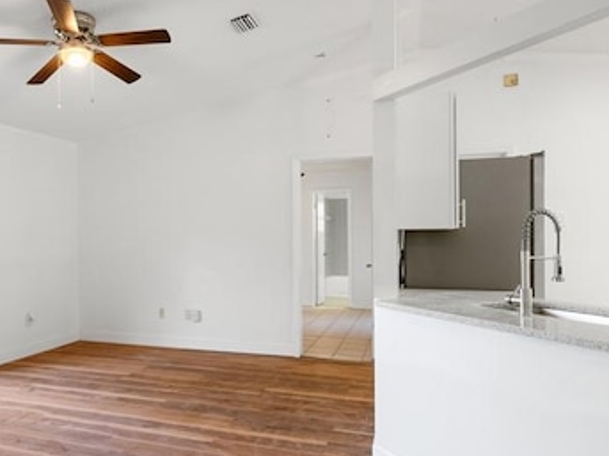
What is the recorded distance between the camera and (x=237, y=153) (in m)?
5.12

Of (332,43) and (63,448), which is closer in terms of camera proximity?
(63,448)

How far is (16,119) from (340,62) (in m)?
3.37

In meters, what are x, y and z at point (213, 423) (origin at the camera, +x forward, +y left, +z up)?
(3.04, 0.64, -1.34)

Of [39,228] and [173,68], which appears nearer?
[173,68]

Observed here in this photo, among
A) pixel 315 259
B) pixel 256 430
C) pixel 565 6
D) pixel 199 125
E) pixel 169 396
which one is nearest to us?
pixel 565 6

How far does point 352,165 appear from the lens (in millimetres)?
8543

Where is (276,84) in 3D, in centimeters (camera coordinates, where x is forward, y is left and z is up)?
(495, 36, 155)

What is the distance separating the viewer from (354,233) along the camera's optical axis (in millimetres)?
8716

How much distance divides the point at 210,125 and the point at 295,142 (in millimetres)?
1031

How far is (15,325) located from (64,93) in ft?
8.27

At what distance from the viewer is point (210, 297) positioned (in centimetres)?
511

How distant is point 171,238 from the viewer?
5.21m

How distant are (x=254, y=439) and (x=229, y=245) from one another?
8.50 feet

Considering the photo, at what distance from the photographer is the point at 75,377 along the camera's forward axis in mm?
3863

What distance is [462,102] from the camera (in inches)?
187

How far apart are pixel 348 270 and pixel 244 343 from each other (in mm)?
4187

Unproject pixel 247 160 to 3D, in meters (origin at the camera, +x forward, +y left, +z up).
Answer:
(5.10, 0.69, 0.76)

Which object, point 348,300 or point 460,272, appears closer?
point 460,272

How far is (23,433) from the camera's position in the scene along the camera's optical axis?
105 inches

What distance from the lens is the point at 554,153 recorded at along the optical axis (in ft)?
15.3

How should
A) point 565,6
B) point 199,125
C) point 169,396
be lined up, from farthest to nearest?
1. point 199,125
2. point 169,396
3. point 565,6

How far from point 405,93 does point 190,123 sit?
10.6 feet
